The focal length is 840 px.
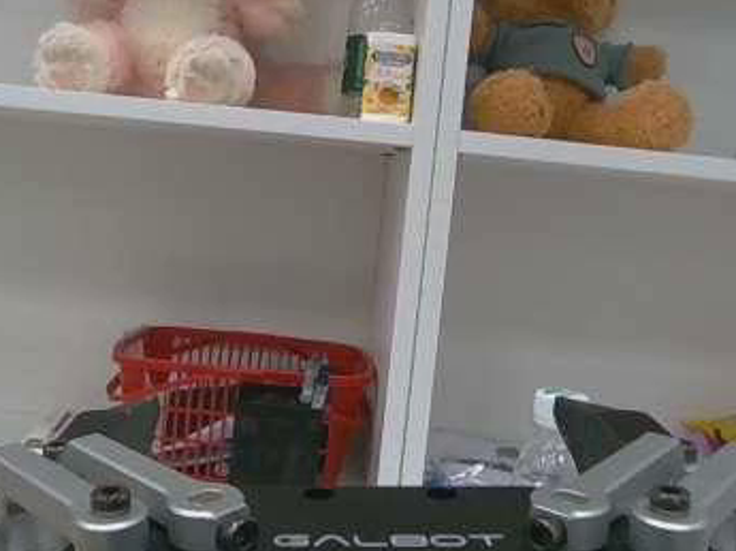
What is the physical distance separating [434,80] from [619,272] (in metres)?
0.387

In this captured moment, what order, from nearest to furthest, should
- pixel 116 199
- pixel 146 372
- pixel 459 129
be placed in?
pixel 459 129
pixel 146 372
pixel 116 199

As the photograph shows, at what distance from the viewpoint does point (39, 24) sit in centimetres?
87.6

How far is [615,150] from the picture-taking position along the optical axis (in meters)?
0.699

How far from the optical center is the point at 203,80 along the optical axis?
68.4cm

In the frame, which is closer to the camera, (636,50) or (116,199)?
(636,50)

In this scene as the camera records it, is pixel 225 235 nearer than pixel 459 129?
No

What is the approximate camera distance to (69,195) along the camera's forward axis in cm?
90.2

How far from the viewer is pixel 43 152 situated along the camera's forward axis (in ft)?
2.935

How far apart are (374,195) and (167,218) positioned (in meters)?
0.231

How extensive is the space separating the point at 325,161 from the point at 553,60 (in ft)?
0.876

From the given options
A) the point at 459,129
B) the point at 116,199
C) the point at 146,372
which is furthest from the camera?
the point at 116,199

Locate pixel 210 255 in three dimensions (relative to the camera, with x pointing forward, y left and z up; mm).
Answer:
(920, 175, 23)

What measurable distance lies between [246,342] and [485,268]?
27.8cm

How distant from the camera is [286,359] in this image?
0.926 meters

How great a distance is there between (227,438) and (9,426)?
0.270 meters

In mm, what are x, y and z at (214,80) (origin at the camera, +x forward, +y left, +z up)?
(684, 128, 164)

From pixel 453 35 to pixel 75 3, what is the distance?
0.375 m

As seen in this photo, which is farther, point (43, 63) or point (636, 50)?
point (636, 50)

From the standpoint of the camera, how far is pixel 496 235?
0.941 meters

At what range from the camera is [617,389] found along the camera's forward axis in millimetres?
969

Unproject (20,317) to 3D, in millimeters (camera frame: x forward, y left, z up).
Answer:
(914, 388, -47)

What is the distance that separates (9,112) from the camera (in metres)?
0.731
